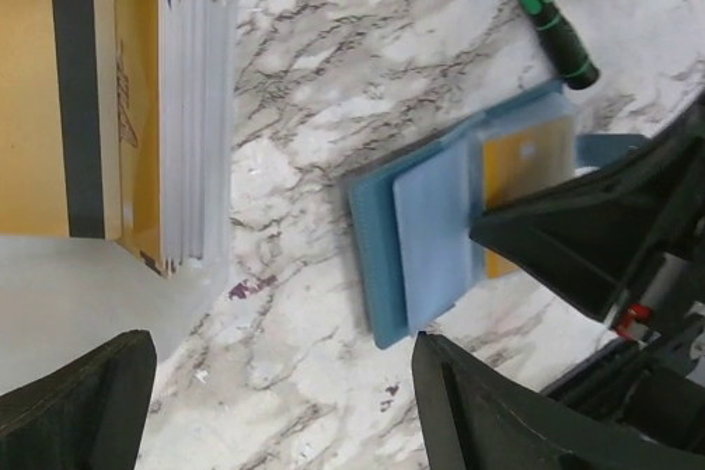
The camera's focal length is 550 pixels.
the screwdriver at pixel (x=559, y=41) forward offset from the gripper tips along the approach axis ... 19.9 cm
the screwdriver at pixel (x=559, y=41) lateral displacement from the jaws ... right: 14.1 cm
side shift to align with the yellow-orange credit card at pixel (x=27, y=37) ... left: 8.3 cm
TCP to the yellow-orange credit card at pixel (x=27, y=37) along tool axis ... 9.0 cm
